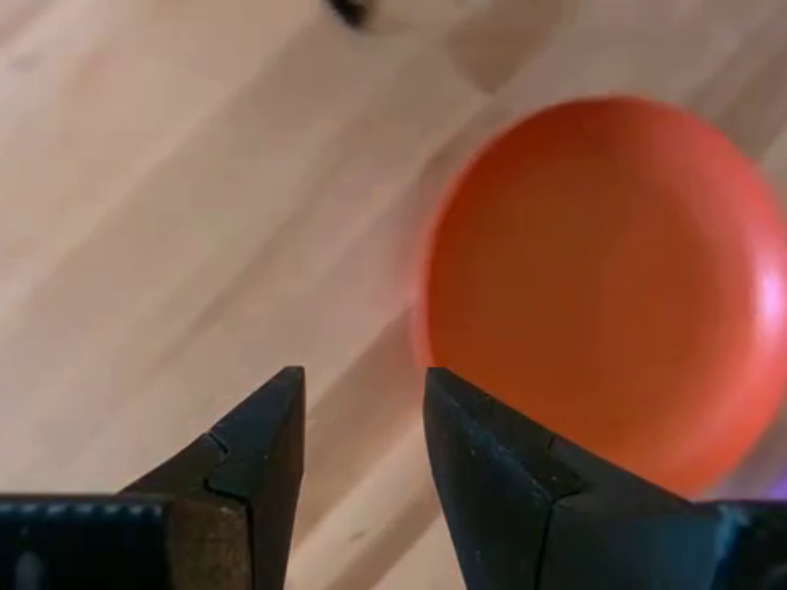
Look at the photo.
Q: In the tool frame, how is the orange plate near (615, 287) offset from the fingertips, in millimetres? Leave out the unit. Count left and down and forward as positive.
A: -144, 34, 168
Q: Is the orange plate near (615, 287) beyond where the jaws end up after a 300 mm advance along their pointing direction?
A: Nope
